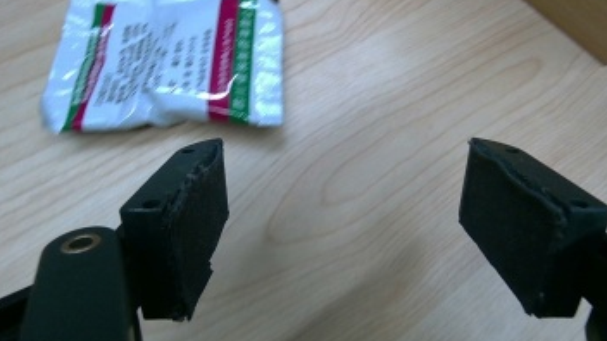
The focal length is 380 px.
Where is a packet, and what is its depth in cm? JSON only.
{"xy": [169, 49], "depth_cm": 12.8}
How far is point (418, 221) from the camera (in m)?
0.123
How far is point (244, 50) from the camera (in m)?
0.131
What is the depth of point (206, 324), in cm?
10.9
